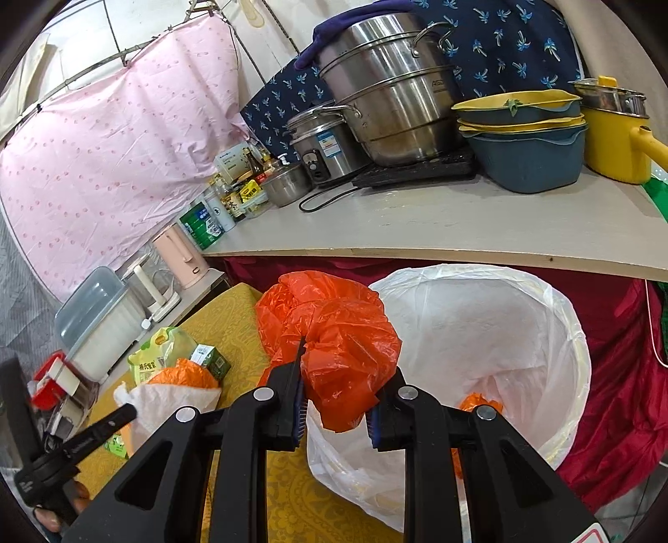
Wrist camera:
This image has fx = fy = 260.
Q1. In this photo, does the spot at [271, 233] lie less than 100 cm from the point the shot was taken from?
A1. Yes.

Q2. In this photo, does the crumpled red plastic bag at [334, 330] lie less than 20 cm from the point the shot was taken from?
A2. Yes.

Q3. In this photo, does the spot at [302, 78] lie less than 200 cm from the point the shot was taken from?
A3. Yes.

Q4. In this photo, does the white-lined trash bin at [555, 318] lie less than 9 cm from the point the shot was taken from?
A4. No.

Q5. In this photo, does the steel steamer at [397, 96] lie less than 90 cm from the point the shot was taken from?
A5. Yes.

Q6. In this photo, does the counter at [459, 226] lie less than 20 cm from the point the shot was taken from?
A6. No.

